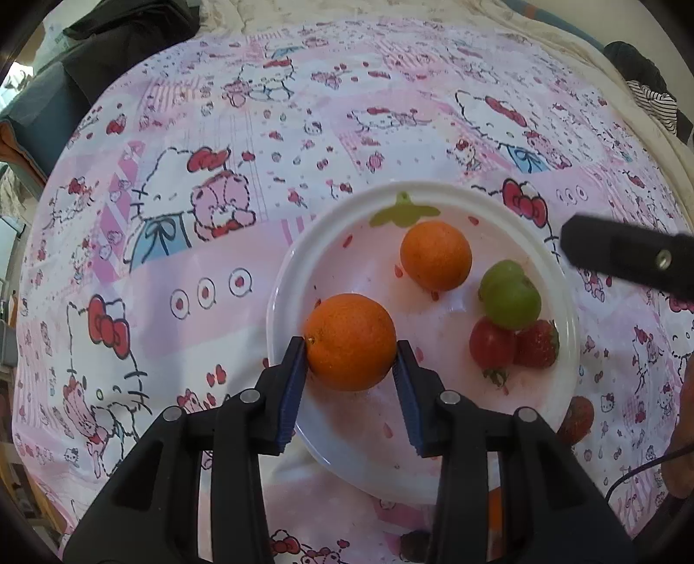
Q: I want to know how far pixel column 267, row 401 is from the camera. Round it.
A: 0.08 m
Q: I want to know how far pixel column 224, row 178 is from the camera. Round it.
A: 0.17 m
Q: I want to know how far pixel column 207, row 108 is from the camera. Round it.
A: 0.22 m
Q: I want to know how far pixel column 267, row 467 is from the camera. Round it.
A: 0.11 m
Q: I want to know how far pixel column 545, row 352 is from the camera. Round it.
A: 0.12 m
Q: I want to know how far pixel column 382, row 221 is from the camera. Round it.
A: 0.17 m
